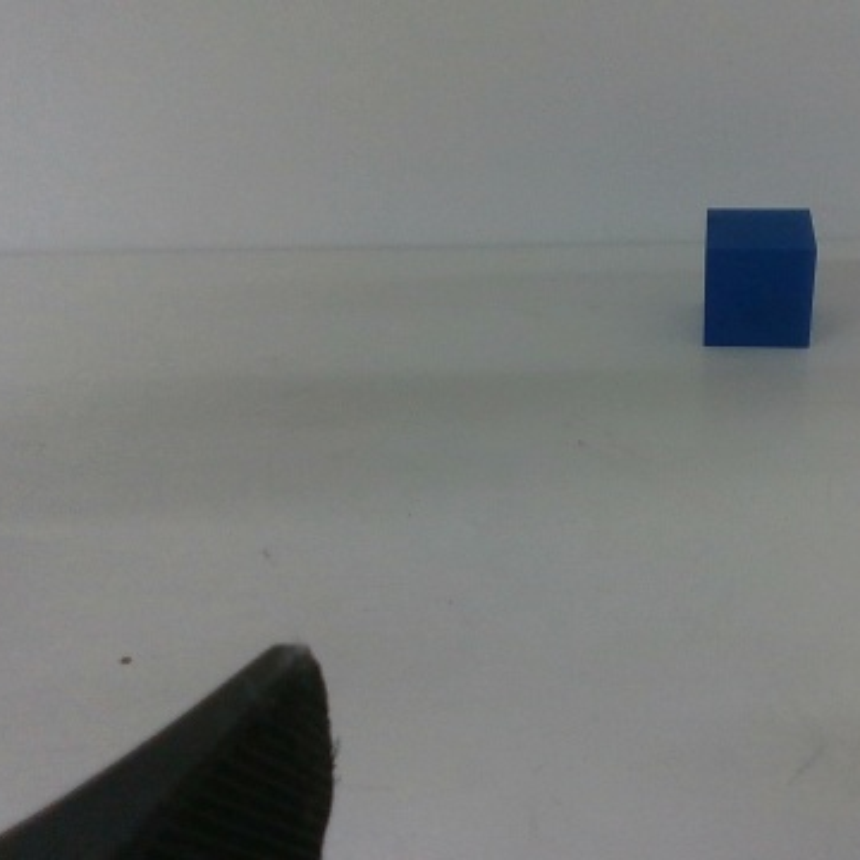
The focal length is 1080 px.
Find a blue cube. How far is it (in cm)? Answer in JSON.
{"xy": [760, 242], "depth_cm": 49.4}
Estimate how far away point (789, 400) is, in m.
0.474
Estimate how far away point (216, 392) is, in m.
0.497
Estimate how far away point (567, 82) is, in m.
0.599
